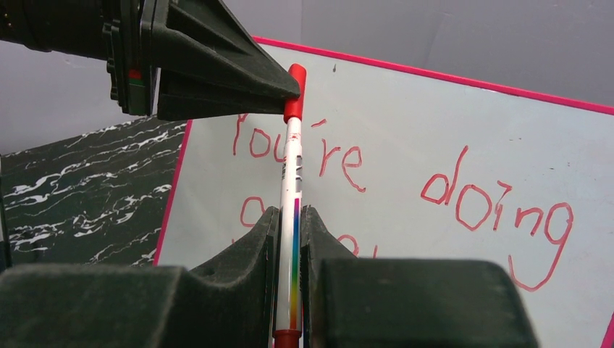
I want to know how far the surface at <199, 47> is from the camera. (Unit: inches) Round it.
Estimated at 6 in.
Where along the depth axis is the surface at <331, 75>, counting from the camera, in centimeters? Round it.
Estimated at 30 cm.
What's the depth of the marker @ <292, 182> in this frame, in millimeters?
Somewhere near 149 mm.
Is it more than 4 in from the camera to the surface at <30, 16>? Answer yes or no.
yes
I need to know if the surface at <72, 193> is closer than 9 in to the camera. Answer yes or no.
no
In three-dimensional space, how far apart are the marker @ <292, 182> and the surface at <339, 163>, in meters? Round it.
Roughly 0.15 m in a straight line.
